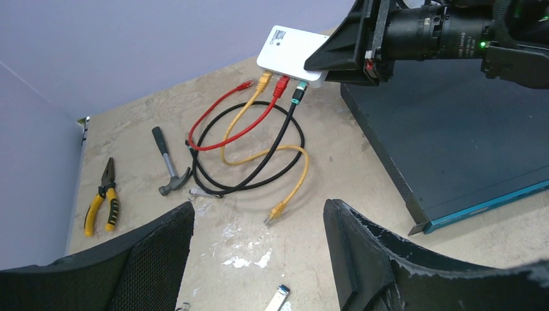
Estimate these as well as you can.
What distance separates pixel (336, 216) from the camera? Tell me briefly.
12.1 centimeters, roughly.

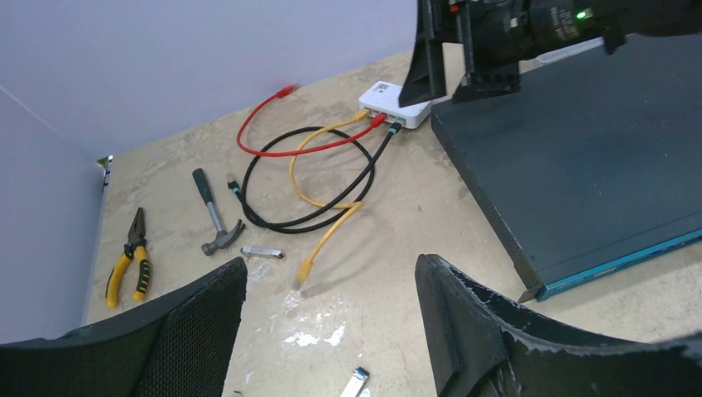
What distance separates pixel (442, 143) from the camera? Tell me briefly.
51.4 centimeters, roughly.

